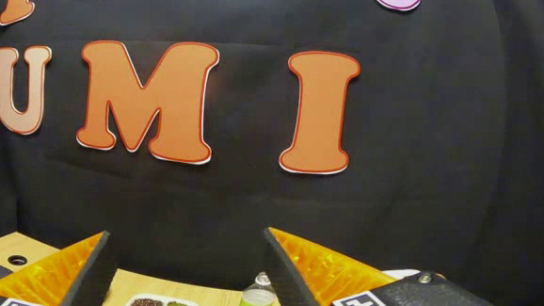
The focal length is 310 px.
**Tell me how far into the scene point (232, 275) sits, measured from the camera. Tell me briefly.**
Depth: 74.7 centimeters.

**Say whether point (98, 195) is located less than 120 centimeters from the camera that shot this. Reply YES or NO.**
YES

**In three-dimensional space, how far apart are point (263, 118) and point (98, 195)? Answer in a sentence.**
It comes to 48.7 centimeters.

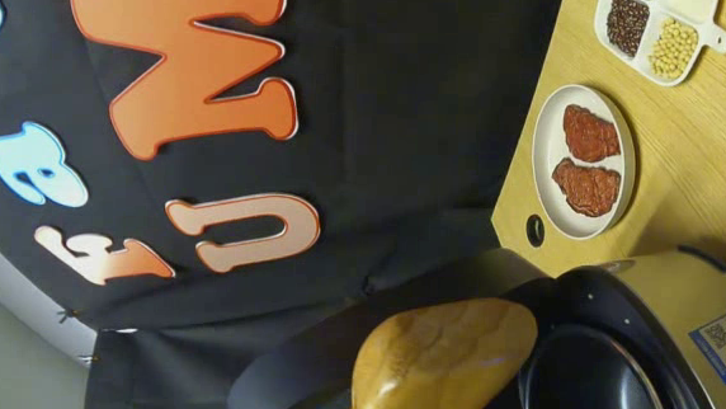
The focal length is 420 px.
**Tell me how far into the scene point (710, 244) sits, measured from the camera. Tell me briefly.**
Depth: 27.7 centimeters.

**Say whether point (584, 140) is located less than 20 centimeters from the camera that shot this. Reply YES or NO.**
NO

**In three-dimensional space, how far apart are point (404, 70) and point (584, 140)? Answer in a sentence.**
It comes to 28.3 centimeters.

